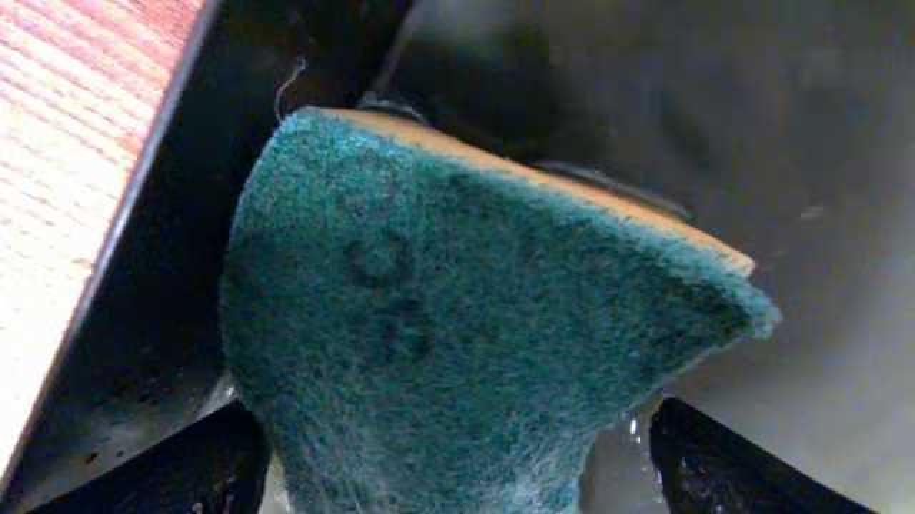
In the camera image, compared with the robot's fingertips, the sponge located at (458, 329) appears higher.
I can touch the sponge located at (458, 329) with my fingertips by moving 1 mm right, 36 mm up and 19 mm back.
